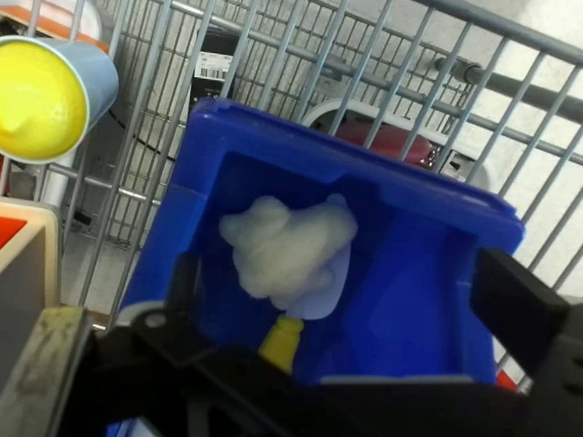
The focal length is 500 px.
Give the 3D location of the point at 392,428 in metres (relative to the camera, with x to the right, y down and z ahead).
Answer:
(0.016, 0.034, 0.084)

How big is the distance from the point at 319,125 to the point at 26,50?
58.2 cm

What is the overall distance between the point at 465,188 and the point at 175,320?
0.149 meters

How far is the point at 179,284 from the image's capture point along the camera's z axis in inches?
5.15

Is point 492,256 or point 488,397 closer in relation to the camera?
point 488,397

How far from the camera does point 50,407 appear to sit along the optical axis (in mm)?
84

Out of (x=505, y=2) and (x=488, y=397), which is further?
(x=505, y=2)

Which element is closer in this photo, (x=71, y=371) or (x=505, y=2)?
(x=71, y=371)

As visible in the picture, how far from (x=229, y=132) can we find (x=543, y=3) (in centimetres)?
96.2

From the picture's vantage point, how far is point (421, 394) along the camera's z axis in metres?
0.095

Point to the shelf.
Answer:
(564, 54)

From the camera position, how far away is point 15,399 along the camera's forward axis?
0.085 meters

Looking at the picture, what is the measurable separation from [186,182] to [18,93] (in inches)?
2.70

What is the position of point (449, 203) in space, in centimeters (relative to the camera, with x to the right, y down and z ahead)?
(6.4, -0.6, 20.9)

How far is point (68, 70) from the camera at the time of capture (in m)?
0.179

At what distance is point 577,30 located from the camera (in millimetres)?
970

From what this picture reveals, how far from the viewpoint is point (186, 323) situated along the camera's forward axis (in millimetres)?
113

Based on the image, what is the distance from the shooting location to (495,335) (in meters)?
0.154
